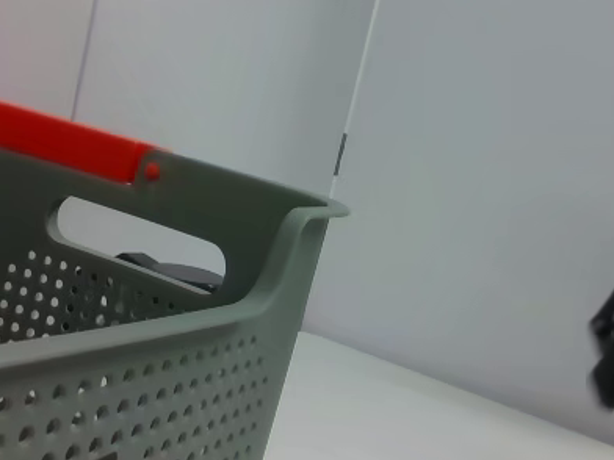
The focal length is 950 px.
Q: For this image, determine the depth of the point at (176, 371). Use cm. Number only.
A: 32.1
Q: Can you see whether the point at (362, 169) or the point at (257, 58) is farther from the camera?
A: point at (362, 169)
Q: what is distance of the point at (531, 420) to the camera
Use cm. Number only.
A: 86.4
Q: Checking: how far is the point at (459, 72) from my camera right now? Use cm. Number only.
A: 91.9
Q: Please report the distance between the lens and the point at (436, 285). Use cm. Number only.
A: 93.3
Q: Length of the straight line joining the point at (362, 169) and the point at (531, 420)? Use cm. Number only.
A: 28.9
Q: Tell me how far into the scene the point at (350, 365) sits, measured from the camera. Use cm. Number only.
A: 89.8
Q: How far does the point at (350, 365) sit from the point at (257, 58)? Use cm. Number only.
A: 30.1
